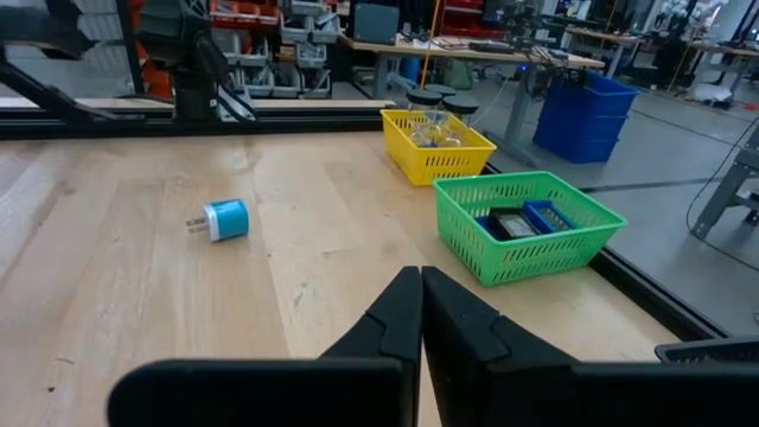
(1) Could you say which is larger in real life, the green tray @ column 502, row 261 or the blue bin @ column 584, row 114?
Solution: blue bin
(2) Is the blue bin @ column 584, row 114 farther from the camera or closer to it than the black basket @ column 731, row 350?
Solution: farther
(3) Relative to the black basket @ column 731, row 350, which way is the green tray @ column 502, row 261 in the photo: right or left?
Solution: left
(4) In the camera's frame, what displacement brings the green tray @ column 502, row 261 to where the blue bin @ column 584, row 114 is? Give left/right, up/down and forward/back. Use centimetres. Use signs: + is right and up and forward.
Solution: (130.9, 75.3, 235.6)
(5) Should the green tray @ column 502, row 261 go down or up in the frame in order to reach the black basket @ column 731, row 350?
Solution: down
